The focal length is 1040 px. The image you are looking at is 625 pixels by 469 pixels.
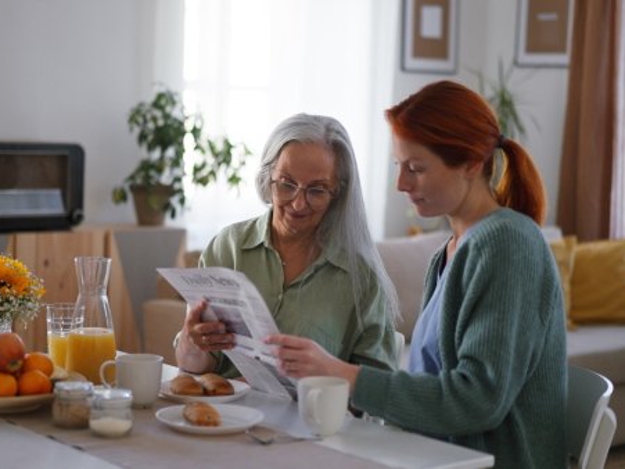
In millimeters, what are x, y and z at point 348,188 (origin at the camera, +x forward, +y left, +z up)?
(2226, -77, 99)

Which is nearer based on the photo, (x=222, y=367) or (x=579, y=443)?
(x=579, y=443)

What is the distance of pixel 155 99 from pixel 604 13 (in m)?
2.35

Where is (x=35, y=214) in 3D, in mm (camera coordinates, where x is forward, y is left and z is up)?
(3827, 1025, 74)

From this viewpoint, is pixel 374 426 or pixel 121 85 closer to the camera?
pixel 374 426

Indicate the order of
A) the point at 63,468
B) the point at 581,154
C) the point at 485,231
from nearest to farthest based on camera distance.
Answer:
the point at 63,468 < the point at 485,231 < the point at 581,154

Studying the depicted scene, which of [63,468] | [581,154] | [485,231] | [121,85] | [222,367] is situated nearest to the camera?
[63,468]

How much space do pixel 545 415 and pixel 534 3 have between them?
165 inches

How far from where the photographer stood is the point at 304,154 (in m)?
2.18

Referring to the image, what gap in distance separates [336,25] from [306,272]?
3010 millimetres

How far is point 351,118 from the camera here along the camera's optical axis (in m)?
5.12

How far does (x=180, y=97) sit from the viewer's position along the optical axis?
14.8 ft

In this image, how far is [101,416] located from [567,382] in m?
0.80

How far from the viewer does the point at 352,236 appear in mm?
2230

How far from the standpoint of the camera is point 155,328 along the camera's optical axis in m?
3.98

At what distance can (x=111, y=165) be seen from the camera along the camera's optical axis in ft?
14.5

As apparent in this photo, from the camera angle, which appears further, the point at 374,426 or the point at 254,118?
the point at 254,118

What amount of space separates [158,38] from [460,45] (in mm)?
1871

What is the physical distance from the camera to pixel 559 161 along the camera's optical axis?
223 inches

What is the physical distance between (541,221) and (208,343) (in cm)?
64

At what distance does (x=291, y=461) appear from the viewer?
59.4 inches

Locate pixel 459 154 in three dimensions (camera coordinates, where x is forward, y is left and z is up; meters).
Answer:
(1.78, -0.25, 0.14)

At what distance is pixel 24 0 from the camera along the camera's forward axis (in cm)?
410
